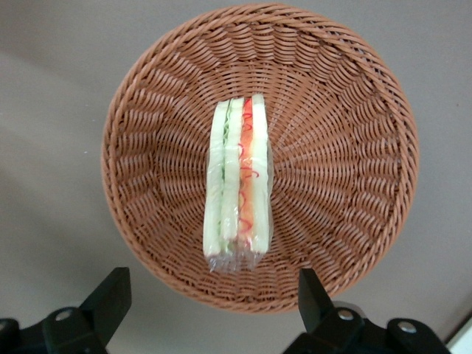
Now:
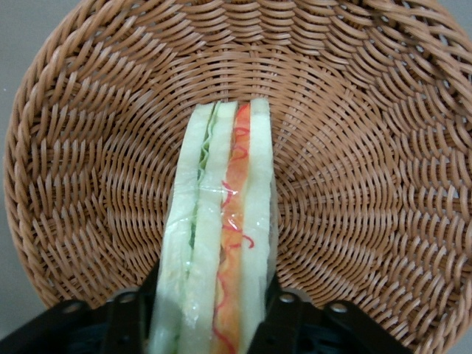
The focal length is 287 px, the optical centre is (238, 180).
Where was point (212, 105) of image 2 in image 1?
[228, 101]
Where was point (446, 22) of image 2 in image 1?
[359, 41]
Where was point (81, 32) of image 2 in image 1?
[150, 64]
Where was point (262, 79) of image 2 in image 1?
[258, 82]
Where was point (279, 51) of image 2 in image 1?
[268, 64]
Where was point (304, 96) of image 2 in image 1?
[286, 90]
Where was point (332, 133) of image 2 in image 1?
[306, 112]
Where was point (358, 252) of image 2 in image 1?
[333, 192]
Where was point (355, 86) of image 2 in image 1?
[318, 81]
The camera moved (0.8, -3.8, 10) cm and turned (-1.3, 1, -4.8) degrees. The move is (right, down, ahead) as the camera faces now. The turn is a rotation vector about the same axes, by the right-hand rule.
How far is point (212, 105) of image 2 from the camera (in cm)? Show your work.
Same point in image 1: (228, 101)
Lens distortion: small
Without the rotation = (228, 101) rotated by (1.3, -1, 4.8) degrees = (230, 93)
Shift in x = 230 - 212 = 18 px
Pixels from centre = 230 - 238 = -8 px
Depth = (focal length * move right - pixels from centre * move ahead) / shift = (287 * 0.8 - (-8) * 10) / 18 = (229.6 - (-80)) / 18 = 309.6 / 18 = 17.2 cm
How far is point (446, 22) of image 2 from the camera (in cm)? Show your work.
Same point in image 1: (359, 41)
Lens distortion: small
Without the rotation = (359, 41) rotated by (1.3, -1, 4.8) degrees = (366, 44)
Shift in x = 366 - 446 = -80 px
Pixels from centre = 366 - 238 = 128 px
Depth = (focal length * move right - pixels from centre * move ahead) / shift = (287 * 0.8 - 128 * 10) / (-80) = (229.6 - 1280) / (-80) = -1050.4 / (-80) = 13.1 cm
